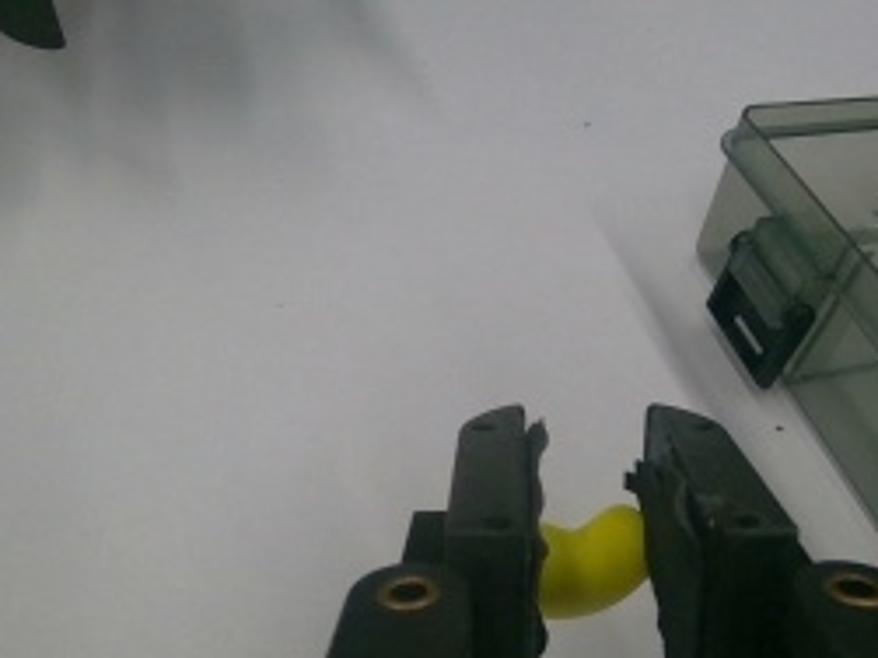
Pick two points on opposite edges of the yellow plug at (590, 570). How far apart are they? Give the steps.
Real size ≈ 1.0 cm
Opposite edges: (587, 522), (594, 609)
Size in pixels = sqrt((594 - 587)^2 + (609 - 522)^2) = 87 px
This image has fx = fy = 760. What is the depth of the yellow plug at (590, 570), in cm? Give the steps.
Distance = focal length * real size / size in pixels = 760 * 1.0 / 87 = 8.7 cm
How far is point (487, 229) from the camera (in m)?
0.204
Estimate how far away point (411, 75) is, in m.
0.246
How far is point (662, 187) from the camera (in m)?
0.225
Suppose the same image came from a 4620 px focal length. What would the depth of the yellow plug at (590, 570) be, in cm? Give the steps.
Distance = focal length * real size / size in pixels = 4620 * 1.0 / 87 = 53.1 cm
